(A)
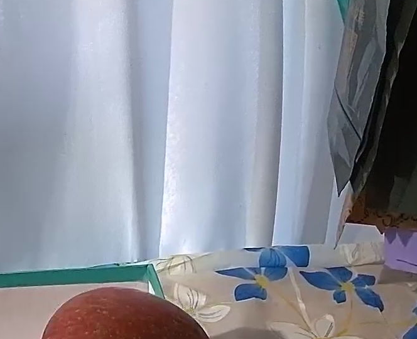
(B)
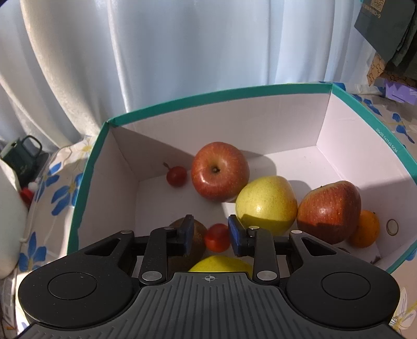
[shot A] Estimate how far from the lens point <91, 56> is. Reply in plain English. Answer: Seen from the camera, point <91, 56> lies at a depth of 50.1 centimeters.
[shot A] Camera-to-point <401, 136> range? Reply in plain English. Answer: Point <401, 136> is at a depth of 38.4 centimeters.
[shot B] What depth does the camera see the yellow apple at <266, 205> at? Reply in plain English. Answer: The camera sees the yellow apple at <266, 205> at a depth of 16.3 centimeters.
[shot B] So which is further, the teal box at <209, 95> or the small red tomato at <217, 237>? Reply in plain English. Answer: Of the teal box at <209, 95> and the small red tomato at <217, 237>, the camera is farther from the teal box.
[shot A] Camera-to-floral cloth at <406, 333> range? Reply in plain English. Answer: In camera coordinates, the floral cloth at <406, 333> has a depth of 44.1 centimeters.
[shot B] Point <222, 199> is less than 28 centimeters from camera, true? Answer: Yep.
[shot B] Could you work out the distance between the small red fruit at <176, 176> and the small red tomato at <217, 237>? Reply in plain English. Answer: The real-world distance between the small red fruit at <176, 176> and the small red tomato at <217, 237> is approximately 10.5 centimeters.
